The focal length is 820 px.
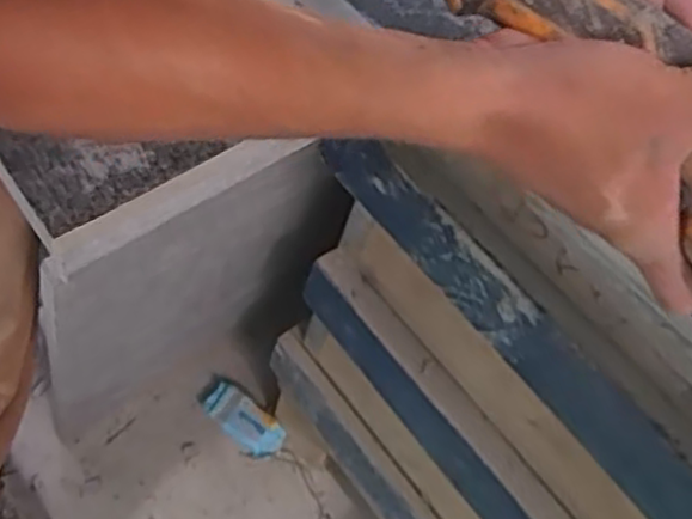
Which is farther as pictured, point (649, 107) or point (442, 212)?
point (442, 212)

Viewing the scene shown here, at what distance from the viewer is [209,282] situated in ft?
2.59

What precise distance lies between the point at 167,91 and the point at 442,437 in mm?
480

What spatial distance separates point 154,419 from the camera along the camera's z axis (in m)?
1.09

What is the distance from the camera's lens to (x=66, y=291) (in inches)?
21.51

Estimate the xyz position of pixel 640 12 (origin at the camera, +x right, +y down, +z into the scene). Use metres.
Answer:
(0.109, -0.093, 0.319)

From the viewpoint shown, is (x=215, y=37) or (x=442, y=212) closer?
(x=215, y=37)

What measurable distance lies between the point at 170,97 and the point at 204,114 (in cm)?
1.4

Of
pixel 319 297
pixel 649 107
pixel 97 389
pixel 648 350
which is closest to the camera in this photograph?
pixel 649 107

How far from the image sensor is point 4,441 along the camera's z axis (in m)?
0.83

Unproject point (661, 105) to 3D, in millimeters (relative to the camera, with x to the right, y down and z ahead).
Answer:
(105, -53, 293)

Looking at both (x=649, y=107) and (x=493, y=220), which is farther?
(x=493, y=220)

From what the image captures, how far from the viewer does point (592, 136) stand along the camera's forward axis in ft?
0.97

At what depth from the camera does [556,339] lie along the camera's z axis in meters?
0.53

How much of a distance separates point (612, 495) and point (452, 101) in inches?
15.94

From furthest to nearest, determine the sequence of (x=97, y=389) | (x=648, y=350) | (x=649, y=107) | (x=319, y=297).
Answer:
(x=97, y=389) > (x=319, y=297) > (x=648, y=350) > (x=649, y=107)

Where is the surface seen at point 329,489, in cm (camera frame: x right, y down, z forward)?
(-2.7, 28.2, 108.4)

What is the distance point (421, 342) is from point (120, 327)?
0.26 meters

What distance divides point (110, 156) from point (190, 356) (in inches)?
30.42

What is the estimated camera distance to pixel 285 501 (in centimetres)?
107.0

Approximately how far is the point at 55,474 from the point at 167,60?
0.85 m

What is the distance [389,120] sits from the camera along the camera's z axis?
1.006 ft

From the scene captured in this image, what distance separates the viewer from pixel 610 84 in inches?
11.79
